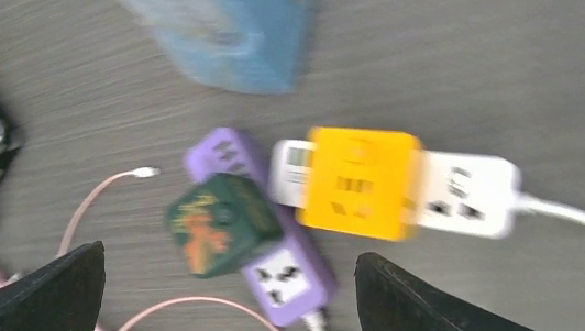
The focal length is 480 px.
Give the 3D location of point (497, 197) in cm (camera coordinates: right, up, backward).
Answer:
(12.4, -2.0, -30.5)

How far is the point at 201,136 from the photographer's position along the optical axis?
0.42m

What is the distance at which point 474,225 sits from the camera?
31.0 centimetres

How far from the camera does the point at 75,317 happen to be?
0.12 meters

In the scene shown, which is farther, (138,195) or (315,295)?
(138,195)

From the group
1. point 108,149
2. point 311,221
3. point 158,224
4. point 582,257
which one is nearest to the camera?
point 311,221

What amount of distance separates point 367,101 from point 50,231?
35.0cm

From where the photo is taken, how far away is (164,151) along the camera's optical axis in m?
0.44

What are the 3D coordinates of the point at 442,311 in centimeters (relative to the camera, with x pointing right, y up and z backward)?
(2.9, -2.9, -9.4)

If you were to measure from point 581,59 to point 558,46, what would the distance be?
16 mm

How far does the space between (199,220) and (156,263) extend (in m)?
0.14

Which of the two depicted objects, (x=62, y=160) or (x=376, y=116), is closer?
(x=376, y=116)

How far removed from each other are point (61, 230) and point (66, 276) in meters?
0.41

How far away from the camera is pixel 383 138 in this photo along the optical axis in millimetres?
272

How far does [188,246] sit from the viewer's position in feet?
1.02

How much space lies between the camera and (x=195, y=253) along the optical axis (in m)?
0.31

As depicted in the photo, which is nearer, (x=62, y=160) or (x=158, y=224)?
(x=158, y=224)

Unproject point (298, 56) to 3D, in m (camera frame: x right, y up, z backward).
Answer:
(0.003, 0.085, -0.383)

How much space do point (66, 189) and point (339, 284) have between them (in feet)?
0.99

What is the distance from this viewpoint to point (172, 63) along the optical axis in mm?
445

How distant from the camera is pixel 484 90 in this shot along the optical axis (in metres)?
0.35

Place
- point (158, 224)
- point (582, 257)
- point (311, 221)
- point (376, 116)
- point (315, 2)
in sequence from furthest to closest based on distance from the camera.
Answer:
point (158, 224) → point (315, 2) → point (376, 116) → point (582, 257) → point (311, 221)

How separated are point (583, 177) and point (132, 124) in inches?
14.42
